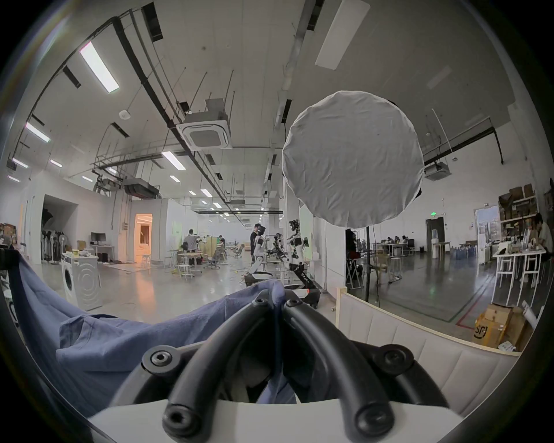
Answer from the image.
how much behind the point at (139, 262) is the point at (220, 185)
Measure in meters. Return JSON.
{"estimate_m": 2.90}
Which sits closer to the camera, the point at (273, 161) or the point at (357, 89), in this frame? Return JSON.
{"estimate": "point at (357, 89)"}
I need to know which of the point at (294, 253) and the point at (226, 206) is farther from the camera. Return JSON.
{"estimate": "point at (226, 206)"}
Is the camera more than 7 m away from the point at (316, 259)? Return JSON.
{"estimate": false}
Q: distance between the point at (316, 259) and the point at (273, 161)? Measure in meters. Return JSON.
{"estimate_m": 5.15}
Roughly how far is the point at (294, 253) from the point at (357, 89) in the actual scene? Measure in meters. Return JSON.
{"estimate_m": 4.70}
